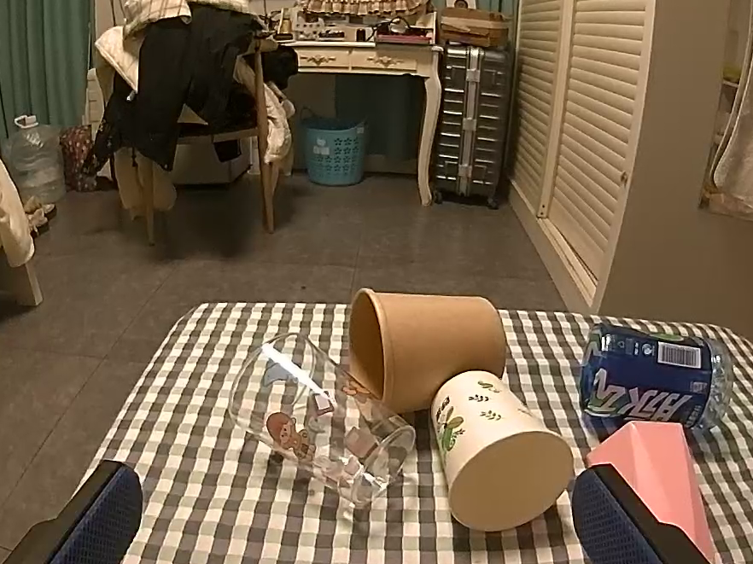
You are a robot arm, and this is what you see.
From the camera's view, which side of the brown paper cup at <411, 344> should you push, right or left, to slide it away from the blue bottle at <633, 375>? Format: JSON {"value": "right"}
Which way could the blue bottle at <633, 375> slide in the image and risk hitting the brown paper cup at <411, 344>, right or left? Format: JSON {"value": "left"}
Which side of the white paper cup at <505, 467> would you tap to send it away from the middle of the picture, left or right? Format: JSON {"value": "left"}
